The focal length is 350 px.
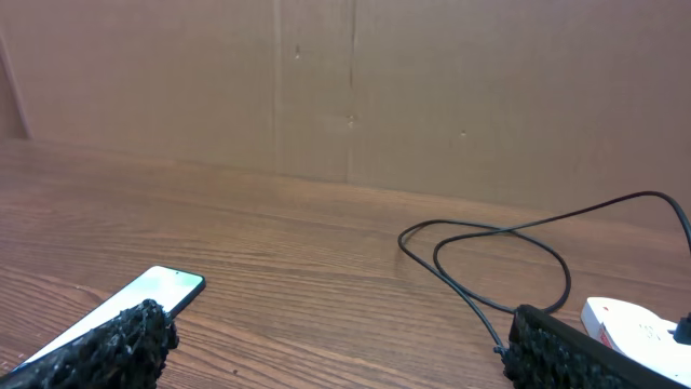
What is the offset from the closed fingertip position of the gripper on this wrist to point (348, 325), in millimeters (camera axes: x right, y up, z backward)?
(6, -96, -249)

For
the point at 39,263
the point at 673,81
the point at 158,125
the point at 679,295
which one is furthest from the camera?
the point at 158,125

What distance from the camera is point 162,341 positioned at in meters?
0.091

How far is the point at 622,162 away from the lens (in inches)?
20.66

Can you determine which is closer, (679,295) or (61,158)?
(679,295)

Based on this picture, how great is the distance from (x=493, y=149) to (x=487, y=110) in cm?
6.5

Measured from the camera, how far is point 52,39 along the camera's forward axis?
75.2 cm

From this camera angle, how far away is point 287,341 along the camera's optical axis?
1.066 feet

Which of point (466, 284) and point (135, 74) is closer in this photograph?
point (466, 284)

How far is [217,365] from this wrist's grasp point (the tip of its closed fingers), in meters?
0.258

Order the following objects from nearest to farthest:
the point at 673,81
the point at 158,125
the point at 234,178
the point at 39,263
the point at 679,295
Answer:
the point at 679,295 < the point at 39,263 < the point at 673,81 < the point at 234,178 < the point at 158,125

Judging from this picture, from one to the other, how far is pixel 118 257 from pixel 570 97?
0.667 metres

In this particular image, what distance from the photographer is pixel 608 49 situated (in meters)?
0.480

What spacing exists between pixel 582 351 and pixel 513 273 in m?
0.395

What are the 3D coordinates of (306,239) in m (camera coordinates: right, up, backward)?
(-0.050, -0.065, -0.487)

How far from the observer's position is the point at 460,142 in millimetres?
582

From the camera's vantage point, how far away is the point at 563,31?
0.487 metres

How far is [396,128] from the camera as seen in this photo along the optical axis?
0.604 meters

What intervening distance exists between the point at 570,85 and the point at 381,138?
294mm

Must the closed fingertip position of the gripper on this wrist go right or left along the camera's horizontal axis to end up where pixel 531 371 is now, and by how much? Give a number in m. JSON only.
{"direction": "right", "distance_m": 0.047}

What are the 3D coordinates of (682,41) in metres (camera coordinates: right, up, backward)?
(0.447, 0.198, -0.456)

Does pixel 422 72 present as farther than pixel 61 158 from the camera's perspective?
No

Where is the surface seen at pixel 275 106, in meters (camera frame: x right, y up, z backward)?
(-0.125, 0.162, -0.655)

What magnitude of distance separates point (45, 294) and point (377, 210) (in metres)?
0.437

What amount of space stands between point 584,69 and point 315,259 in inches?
18.32

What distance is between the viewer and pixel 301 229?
0.512m

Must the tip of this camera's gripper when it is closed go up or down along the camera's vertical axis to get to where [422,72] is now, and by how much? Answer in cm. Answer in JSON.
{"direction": "up", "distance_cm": 22.7}
